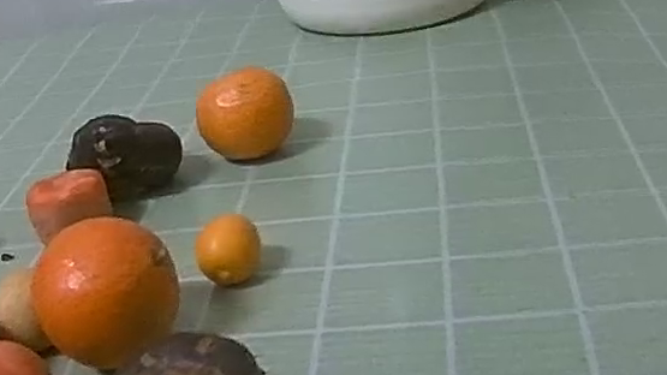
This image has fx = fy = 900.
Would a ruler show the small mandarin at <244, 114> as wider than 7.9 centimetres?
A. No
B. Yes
A.
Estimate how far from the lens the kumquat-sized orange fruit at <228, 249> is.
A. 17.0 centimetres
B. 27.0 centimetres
B.
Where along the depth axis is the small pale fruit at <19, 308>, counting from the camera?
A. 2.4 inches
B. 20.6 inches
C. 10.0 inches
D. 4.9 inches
C.
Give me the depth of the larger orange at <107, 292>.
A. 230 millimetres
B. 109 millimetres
A.
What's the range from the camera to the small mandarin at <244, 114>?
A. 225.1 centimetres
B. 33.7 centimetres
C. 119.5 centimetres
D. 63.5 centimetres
B.
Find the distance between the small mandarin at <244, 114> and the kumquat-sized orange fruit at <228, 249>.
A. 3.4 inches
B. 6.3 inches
A.
